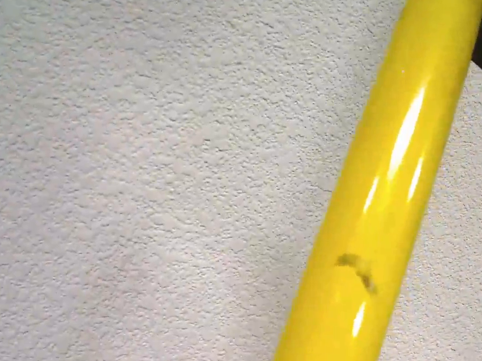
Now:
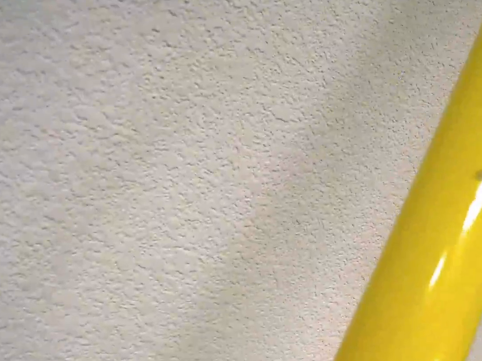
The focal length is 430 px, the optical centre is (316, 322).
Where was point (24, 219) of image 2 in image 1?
[122, 310]
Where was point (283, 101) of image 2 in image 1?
[327, 173]
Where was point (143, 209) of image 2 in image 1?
[218, 288]
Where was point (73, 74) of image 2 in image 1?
[145, 188]
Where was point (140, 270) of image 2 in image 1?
[221, 337]
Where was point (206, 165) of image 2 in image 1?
[266, 242]
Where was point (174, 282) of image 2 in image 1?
[251, 343]
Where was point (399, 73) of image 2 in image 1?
hidden
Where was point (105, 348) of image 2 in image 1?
out of view
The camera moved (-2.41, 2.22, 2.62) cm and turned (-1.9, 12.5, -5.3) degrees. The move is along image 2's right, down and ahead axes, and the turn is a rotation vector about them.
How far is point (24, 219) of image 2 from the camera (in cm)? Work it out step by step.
Match in image 1: (122, 310)
Lens distortion: too large to triangulate
Depth ≈ 19.6 cm
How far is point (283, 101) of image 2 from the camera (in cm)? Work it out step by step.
Match in image 1: (327, 173)
Lens distortion: too large to triangulate
Depth ≈ 25.0 cm
